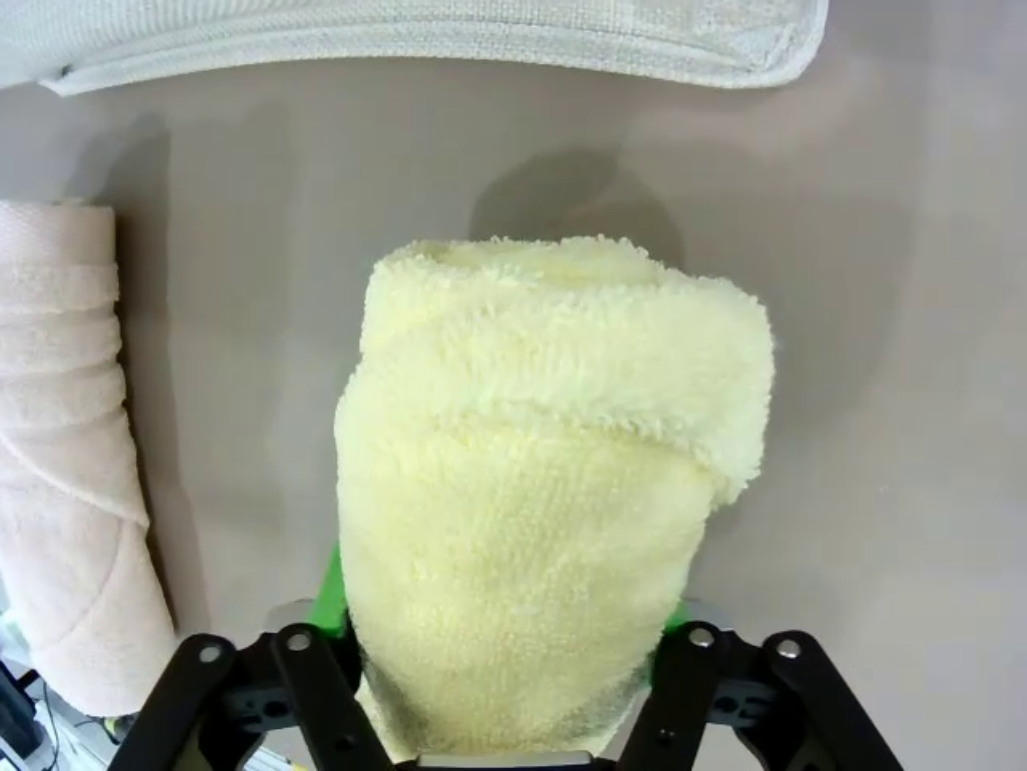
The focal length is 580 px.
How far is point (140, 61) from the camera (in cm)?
13.7
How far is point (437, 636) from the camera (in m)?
0.092
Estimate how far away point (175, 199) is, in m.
0.164
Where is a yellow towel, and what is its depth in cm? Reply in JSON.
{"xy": [546, 481], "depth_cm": 8.2}
